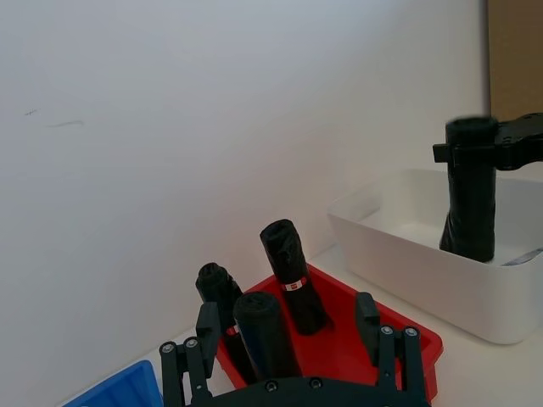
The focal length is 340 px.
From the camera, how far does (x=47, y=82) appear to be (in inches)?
15.54

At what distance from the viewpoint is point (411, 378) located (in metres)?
0.14

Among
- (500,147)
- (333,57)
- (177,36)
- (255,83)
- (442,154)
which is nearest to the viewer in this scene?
(500,147)

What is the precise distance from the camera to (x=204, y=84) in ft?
1.58

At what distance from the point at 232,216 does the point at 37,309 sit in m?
0.29

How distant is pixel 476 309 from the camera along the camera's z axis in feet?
1.16

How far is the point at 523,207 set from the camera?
0.46m

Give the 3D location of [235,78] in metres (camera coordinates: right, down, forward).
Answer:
(-0.057, -0.181, 0.502)

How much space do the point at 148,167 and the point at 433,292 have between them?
402 mm

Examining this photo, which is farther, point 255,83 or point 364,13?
point 364,13

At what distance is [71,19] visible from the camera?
395 mm

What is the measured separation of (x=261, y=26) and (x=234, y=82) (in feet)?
0.32

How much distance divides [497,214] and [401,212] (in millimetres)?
161

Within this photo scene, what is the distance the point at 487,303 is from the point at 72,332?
1.683 ft

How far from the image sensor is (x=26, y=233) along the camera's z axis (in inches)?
16.08

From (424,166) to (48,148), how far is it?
0.70 meters

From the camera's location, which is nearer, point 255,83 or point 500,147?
point 500,147

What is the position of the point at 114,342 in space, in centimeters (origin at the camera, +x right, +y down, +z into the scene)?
(-23.2, 21.0, 48.5)

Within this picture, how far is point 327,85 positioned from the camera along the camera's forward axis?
1.909 feet

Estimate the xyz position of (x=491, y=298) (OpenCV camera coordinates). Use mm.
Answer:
(217, 99, 330)

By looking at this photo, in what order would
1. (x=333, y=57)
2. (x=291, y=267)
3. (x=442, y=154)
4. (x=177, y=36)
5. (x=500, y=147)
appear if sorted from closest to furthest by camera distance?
(x=500, y=147)
(x=442, y=154)
(x=291, y=267)
(x=177, y=36)
(x=333, y=57)

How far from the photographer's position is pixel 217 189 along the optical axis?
1.705 feet

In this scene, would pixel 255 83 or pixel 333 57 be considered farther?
pixel 333 57
